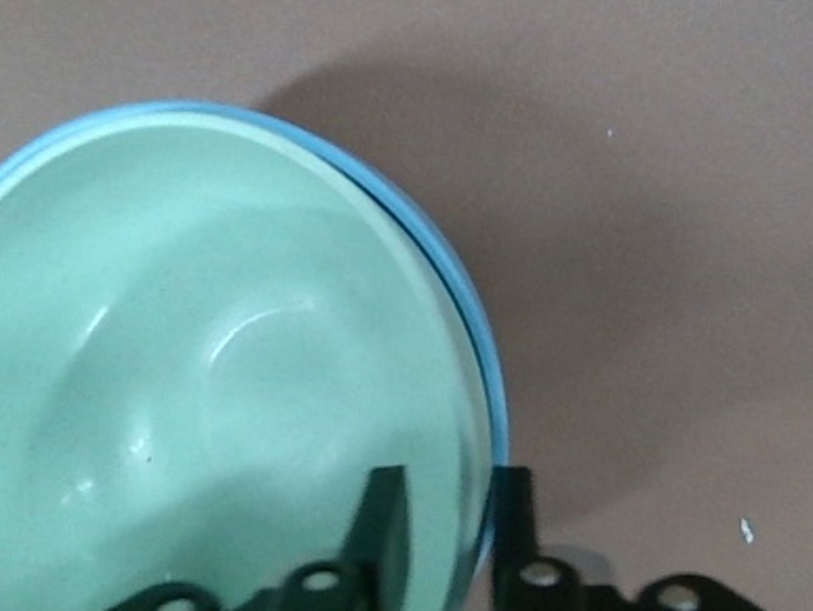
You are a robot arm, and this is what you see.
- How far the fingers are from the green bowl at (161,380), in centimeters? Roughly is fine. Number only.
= 9
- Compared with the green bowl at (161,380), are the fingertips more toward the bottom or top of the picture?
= bottom
